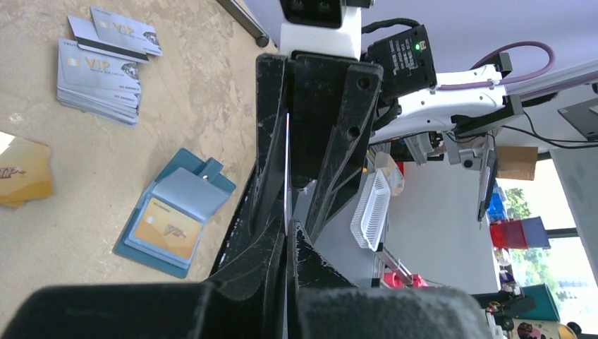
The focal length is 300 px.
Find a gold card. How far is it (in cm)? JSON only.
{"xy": [167, 229], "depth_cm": 39.9}
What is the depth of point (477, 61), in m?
0.68
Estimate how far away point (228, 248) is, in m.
0.48
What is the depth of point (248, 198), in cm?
54.4
